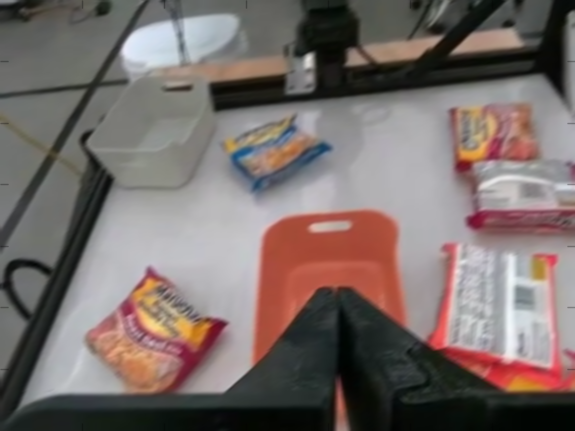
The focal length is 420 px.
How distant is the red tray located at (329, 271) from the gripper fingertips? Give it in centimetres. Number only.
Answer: 39.2
